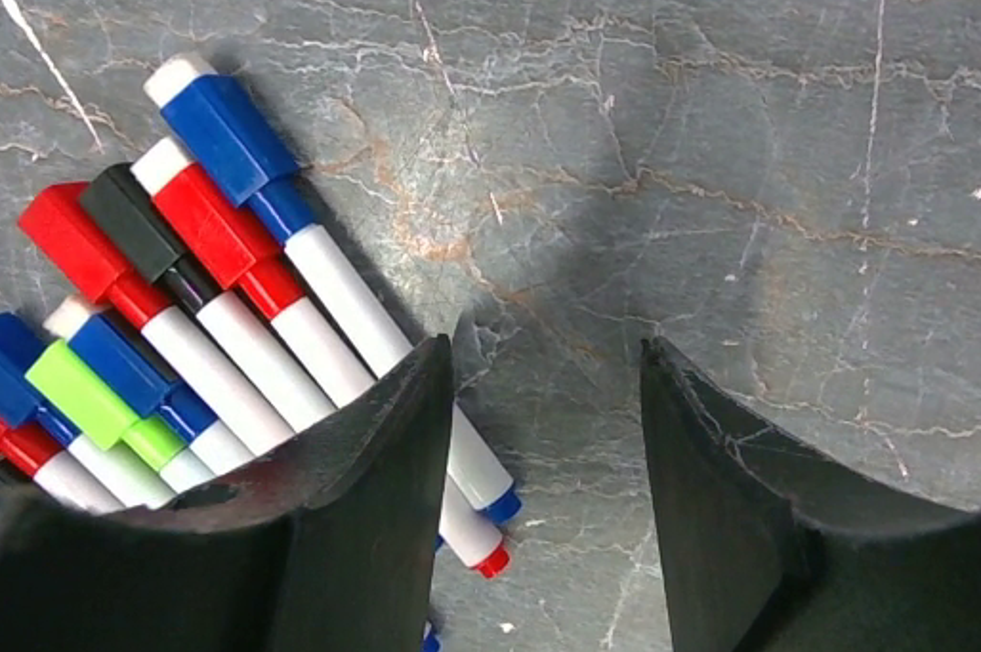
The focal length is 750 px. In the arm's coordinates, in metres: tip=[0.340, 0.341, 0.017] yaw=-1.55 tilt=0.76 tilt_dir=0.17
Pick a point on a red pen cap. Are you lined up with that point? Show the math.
Red pen cap: at (54, 220)
Spot straight below the gripper: (548, 355)
Offset right in the image ≈ -0.100 m
Offset up in the image ≈ 0.029 m
Image right, in the arm's axes = (cos(yaw), sin(yaw)) = (cos(-1.55), sin(-1.55)) = (0.021, -1.000)
Image up, in the arm's axes = (-sin(yaw), cos(yaw)) = (1.000, 0.021)
Move = offset right × image right + offset up × image up = -0.100 × (0.021, -1.000) + 0.029 × (1.000, 0.021) = (0.027, 0.101) m
Target = tip + move = (0.340, 0.341) + (0.027, 0.101) = (0.367, 0.442) m
Distance to move = √(0.027² + 0.101²) = 0.105 m
Lined up (within 0.02 m)? 0.105 ≥ 0.02, so no
